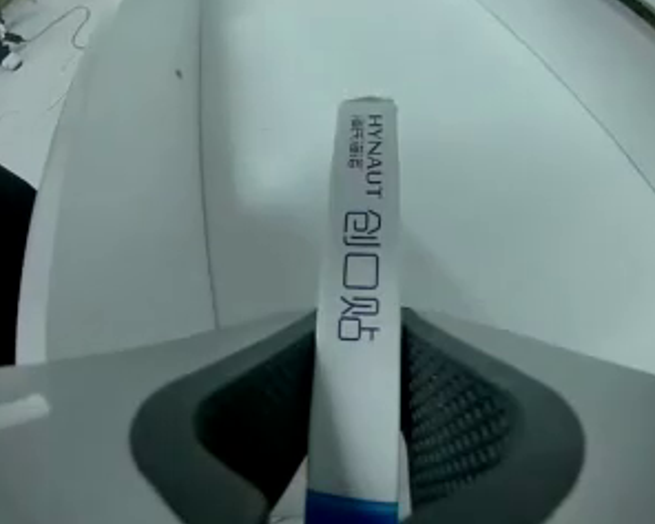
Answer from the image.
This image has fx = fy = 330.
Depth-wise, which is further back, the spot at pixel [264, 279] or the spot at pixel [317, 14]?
the spot at pixel [317, 14]
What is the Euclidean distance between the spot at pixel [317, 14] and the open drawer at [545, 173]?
250 millimeters
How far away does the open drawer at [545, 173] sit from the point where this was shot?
178 millimeters
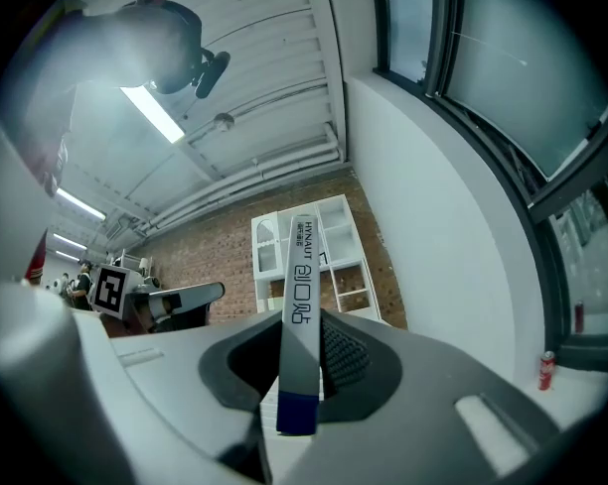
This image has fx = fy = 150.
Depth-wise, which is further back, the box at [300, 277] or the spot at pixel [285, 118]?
the spot at pixel [285, 118]
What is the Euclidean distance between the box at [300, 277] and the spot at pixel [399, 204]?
1161 millimeters
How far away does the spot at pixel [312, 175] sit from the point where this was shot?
1977 millimeters
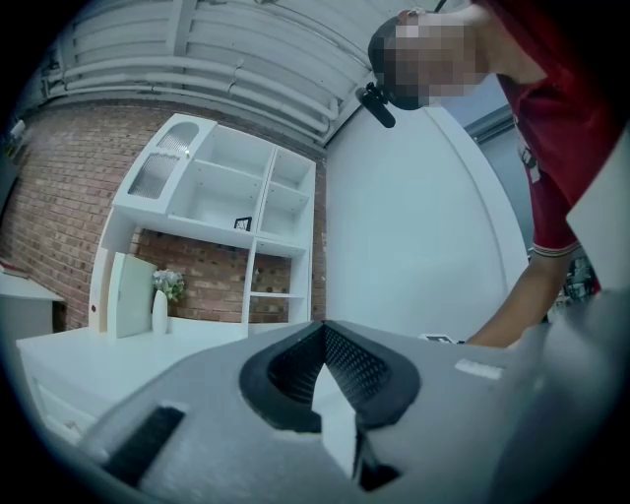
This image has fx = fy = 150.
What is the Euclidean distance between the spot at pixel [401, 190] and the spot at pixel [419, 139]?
344 millimeters
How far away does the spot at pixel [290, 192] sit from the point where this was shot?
841 millimeters
